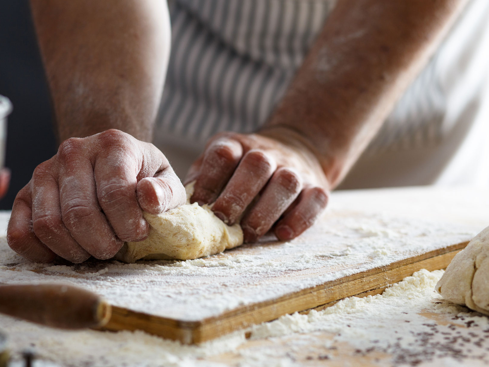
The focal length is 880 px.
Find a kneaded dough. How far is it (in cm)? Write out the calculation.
Position in the image: (182, 235)
Endpoints: (115, 255), (239, 225)
Size in pixels = sqrt((239 - 115)**2 + (255 - 225)**2) = 128 px
Physical size ~ 8.5 cm
Depth = focal length * physical size / size in pixels = 880 * 8.5 / 128 = 58.4 cm
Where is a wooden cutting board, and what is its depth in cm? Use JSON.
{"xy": [248, 272], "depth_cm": 55.4}
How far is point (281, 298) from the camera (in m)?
0.50
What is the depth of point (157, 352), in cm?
45.9
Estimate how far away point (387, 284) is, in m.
0.57
